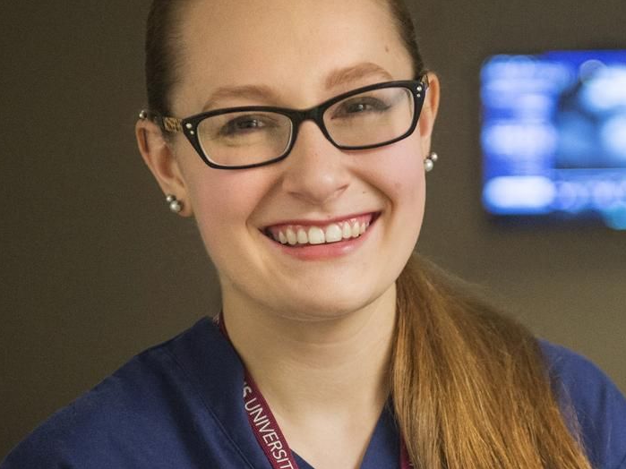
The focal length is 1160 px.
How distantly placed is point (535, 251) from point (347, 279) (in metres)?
2.98

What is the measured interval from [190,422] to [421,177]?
0.36 metres

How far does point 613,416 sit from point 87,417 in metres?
0.59

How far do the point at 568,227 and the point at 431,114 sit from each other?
2.73 m

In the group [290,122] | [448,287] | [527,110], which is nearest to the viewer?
[290,122]

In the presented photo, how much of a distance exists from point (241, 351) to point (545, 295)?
2876 millimetres

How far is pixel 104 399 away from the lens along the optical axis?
125cm

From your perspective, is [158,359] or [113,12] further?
[113,12]

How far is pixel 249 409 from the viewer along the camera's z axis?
1271 millimetres

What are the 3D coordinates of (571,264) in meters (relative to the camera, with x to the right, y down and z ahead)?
(0.91, 0.10, 4.03)

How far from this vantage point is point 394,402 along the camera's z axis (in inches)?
50.7

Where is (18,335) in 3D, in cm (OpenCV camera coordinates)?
(-109, 38, 436)

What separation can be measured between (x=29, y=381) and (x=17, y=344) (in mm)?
146

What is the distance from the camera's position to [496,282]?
13.4 ft

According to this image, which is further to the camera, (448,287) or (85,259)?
(85,259)

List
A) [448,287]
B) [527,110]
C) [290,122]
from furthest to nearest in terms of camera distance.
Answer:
1. [527,110]
2. [448,287]
3. [290,122]

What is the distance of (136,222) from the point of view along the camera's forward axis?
4296mm

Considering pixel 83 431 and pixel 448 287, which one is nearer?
pixel 83 431

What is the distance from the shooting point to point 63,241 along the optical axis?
14.2 ft

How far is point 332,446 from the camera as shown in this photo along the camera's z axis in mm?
1283

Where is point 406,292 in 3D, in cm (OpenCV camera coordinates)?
(11, 7, 137)

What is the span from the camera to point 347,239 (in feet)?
3.84

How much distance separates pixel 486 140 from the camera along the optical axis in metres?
3.95
